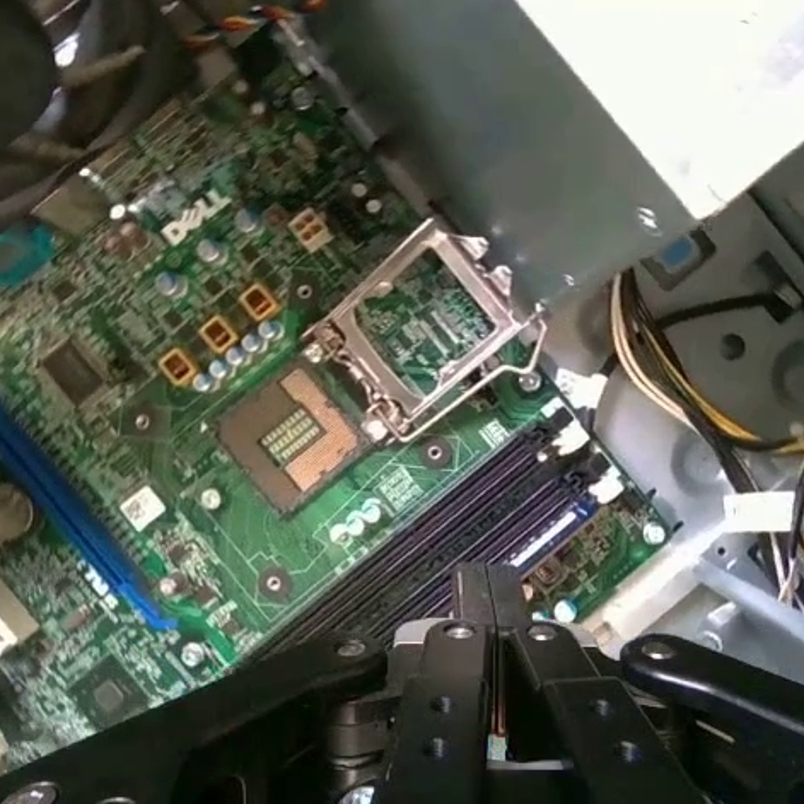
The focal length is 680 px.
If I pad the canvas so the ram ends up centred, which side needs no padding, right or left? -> left
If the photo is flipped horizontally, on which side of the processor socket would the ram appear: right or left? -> left
